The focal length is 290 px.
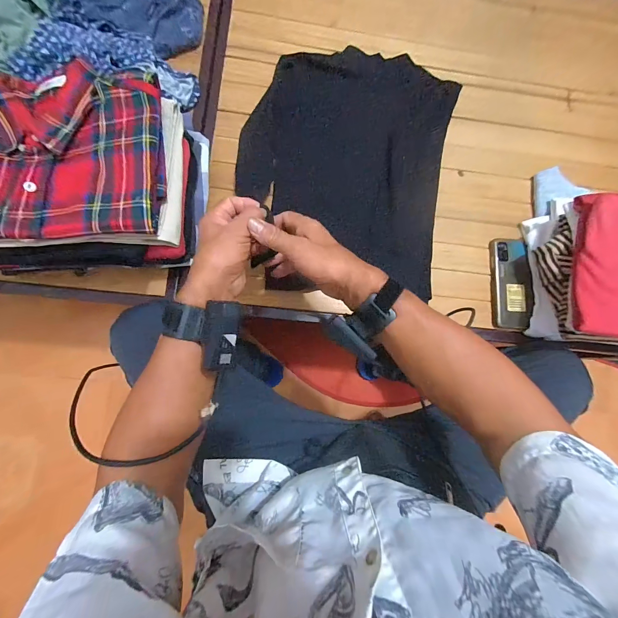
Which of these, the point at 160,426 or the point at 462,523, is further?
the point at 160,426

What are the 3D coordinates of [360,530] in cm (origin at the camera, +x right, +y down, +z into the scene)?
(4.5, 19.4, 25.5)

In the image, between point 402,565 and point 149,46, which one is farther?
point 149,46

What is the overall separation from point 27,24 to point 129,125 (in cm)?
39.7

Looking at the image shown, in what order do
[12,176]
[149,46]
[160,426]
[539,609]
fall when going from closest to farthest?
1. [539,609]
2. [160,426]
3. [12,176]
4. [149,46]

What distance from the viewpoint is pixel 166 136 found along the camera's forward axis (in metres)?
0.405

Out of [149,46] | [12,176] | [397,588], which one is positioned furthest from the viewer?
[149,46]

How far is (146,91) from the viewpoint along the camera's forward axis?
374 millimetres

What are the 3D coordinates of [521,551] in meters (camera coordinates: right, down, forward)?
(0.135, 0.154, 0.185)

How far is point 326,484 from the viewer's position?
0.324 m

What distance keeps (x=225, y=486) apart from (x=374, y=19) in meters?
0.868

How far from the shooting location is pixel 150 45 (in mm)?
511

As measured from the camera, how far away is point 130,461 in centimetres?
27.8

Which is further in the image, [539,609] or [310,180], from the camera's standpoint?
[310,180]

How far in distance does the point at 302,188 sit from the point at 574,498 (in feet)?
1.694

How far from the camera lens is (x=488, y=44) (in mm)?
583

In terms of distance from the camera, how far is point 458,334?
29.8 cm

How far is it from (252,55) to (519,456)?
72.8 cm

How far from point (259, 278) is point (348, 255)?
218 millimetres

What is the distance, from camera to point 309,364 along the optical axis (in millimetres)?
905

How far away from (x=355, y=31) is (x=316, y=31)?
0.260 ft

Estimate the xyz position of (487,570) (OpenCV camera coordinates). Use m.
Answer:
(0.111, 0.164, 0.182)

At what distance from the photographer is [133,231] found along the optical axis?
14.06 inches
